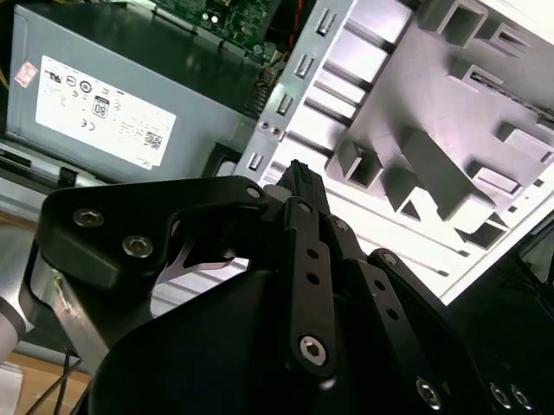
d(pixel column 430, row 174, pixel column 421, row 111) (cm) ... 8.1
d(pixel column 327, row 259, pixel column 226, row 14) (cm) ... 27.7
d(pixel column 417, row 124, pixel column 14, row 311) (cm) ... 47.8
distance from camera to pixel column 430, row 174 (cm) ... 29.9
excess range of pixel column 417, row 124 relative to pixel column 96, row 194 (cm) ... 26.7
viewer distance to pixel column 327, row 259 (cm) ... 9.8
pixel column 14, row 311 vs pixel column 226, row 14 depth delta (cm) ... 7.5
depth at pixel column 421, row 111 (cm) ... 34.3
